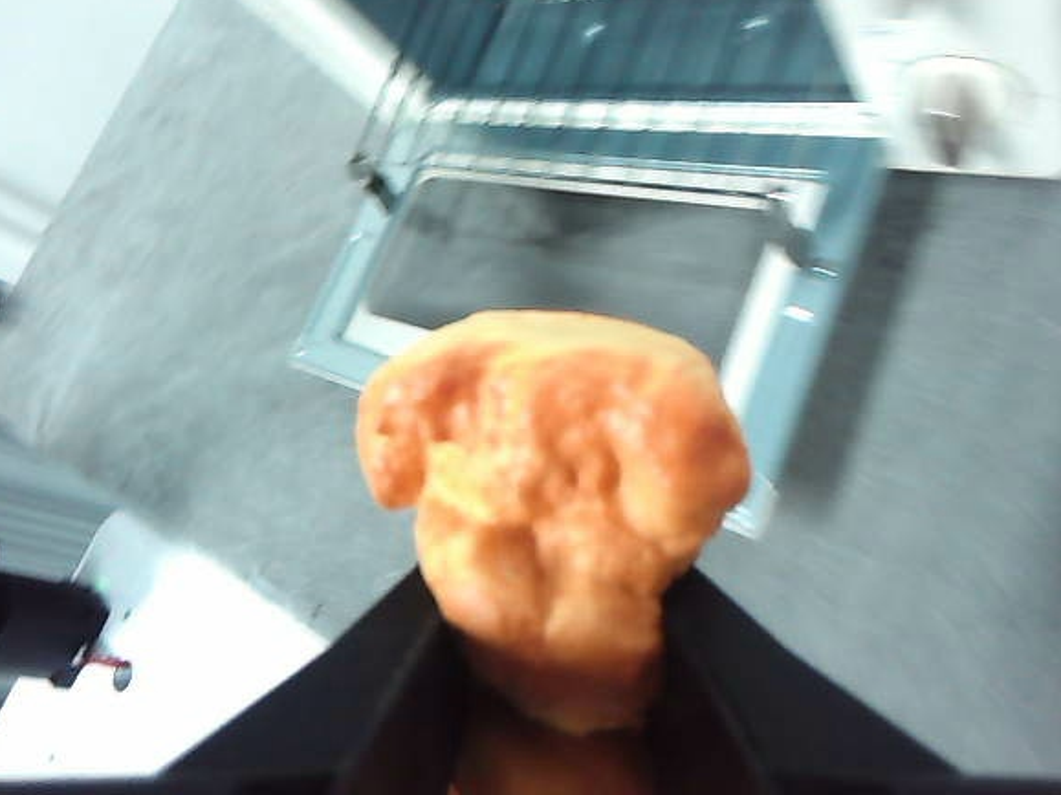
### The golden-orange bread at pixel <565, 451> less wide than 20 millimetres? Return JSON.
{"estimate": false}

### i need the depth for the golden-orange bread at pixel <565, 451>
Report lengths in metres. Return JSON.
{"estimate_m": 0.087}

